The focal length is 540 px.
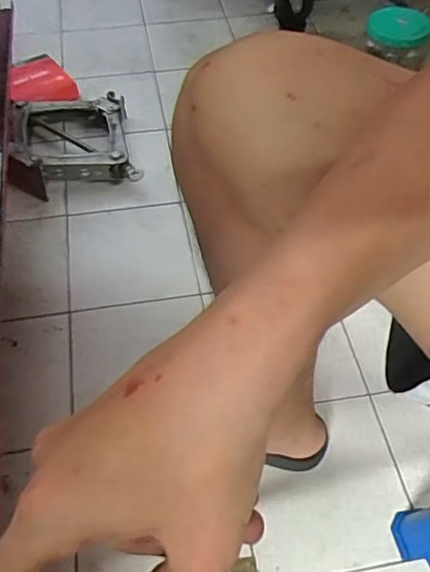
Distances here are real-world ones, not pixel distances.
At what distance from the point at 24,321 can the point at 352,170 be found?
0.655 meters

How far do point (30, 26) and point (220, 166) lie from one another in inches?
40.92

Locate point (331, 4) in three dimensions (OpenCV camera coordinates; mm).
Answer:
(279, -675, 1285)

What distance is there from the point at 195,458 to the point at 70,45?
3.685ft

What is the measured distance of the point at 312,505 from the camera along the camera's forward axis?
25.87 inches

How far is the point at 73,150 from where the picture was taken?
0.944m

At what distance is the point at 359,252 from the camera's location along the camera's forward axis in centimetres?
20.5

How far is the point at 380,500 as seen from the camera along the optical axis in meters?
0.667

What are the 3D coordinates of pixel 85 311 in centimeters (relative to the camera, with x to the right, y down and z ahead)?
(-19.0, 3.7, 79.5)

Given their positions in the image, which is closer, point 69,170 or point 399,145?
point 399,145

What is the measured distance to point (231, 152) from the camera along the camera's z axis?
0.310 meters

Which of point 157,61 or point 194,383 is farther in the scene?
point 157,61

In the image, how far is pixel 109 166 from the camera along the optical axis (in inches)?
35.63

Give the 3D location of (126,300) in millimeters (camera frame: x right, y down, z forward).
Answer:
(-132, 22, 808)

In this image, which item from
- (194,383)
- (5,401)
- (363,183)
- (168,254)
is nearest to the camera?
(194,383)

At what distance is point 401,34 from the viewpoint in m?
0.936

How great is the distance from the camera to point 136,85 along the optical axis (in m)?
1.082

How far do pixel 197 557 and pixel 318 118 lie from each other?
22.1 cm

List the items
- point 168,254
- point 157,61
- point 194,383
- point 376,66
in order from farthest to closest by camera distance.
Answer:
point 157,61 > point 168,254 > point 376,66 > point 194,383

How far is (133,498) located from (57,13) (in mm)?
1255

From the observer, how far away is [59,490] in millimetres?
187

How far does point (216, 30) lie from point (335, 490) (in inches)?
39.29

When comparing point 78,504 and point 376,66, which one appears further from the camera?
point 376,66
